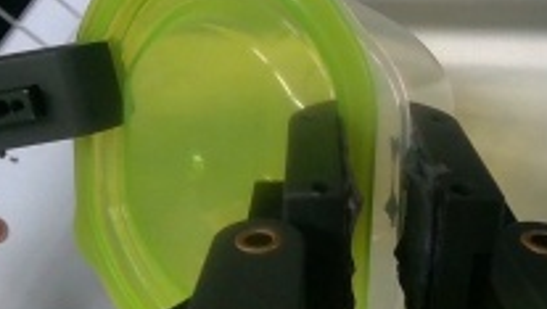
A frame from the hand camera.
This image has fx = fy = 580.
Which sits closer to the camera, the surface at (75, 69) or the surface at (376, 154), in this frame?
The surface at (376, 154)
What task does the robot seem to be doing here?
It seems to be gripping and handling a plastic food container.
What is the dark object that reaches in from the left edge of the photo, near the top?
A black gripper finger
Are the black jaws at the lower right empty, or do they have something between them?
Something is between them
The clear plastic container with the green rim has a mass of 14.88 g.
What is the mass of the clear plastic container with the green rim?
14.88 g
